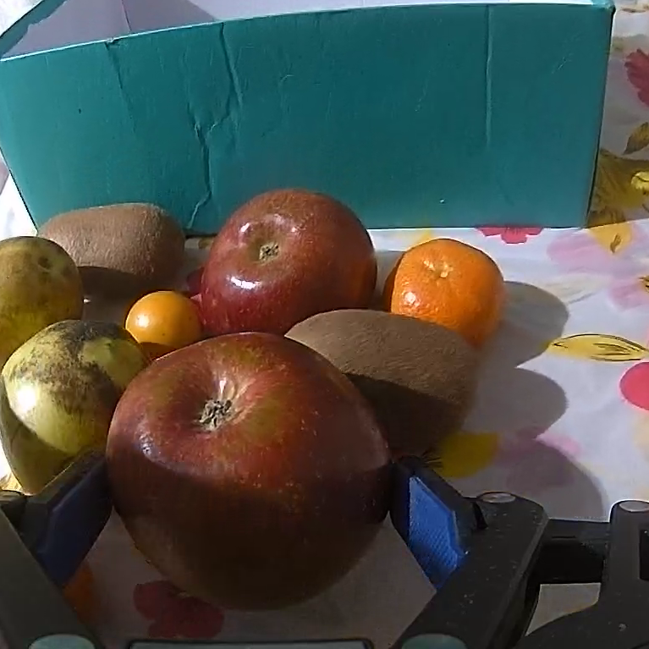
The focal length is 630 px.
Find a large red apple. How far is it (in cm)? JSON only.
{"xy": [249, 464], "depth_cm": 11.6}
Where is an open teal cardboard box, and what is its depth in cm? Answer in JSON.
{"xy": [299, 118], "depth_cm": 25.1}
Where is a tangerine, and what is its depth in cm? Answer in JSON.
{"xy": [445, 287], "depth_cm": 21.3}
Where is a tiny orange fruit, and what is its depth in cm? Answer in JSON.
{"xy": [162, 321], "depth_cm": 23.8}
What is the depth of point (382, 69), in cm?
23.0
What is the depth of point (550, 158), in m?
0.24
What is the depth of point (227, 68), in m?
0.24
